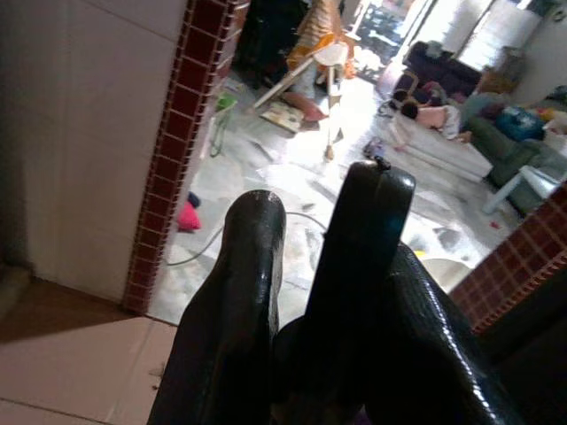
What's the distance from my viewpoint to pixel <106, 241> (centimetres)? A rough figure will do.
87 centimetres.

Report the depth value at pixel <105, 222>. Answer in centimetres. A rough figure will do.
83 centimetres.

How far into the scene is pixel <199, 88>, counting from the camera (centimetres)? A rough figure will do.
62 centimetres.

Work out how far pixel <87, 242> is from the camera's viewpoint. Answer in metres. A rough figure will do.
0.88 metres.

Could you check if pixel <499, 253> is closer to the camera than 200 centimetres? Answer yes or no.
Yes.

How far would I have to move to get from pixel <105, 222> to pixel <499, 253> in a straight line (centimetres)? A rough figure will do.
104 centimetres.

